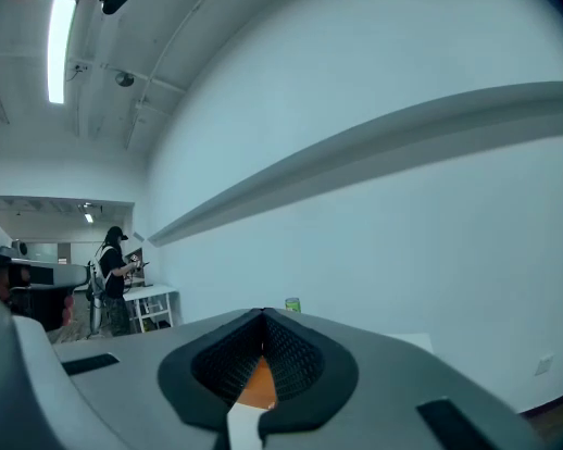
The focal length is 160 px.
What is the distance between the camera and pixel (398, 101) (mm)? 421
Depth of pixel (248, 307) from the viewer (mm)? 1034
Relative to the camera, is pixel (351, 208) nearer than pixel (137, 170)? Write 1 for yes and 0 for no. 1
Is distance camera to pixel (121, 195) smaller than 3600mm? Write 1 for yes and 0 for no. 1
